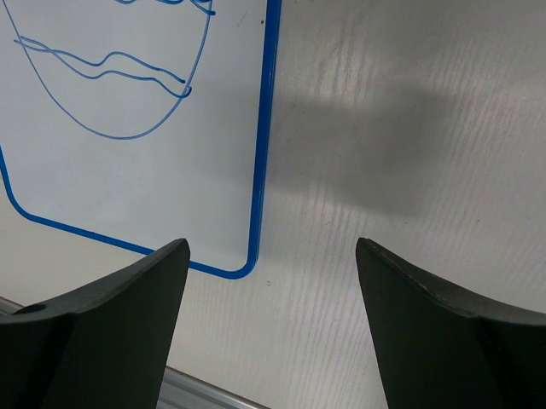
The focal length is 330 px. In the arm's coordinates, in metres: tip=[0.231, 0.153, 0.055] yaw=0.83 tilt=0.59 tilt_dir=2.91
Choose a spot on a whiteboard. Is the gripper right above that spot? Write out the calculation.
Whiteboard: at (135, 112)
Where the gripper would land: (297, 210)
Offset right in the image ~ -0.100 m
Offset up in the image ~ 0.053 m
Image right, in the arm's axes = (cos(yaw), sin(yaw)) = (cos(0.83), sin(0.83)) = (0.675, 0.738)
Image up, in the arm's axes = (-sin(yaw), cos(yaw)) = (-0.738, 0.675)
Move = offset right * image right + offset up * image up = -0.100 * (0.675, 0.738) + 0.053 * (-0.738, 0.675) = (-0.107, -0.038) m
New position = tip + move = (0.231, 0.153) + (-0.107, -0.038) = (0.124, 0.115) m
Length of the move = sqrt((-0.107)**2 + (-0.038)**2) = 0.114 m
Lined up (within 0.02 m)? 0.114 >= 0.02, so no
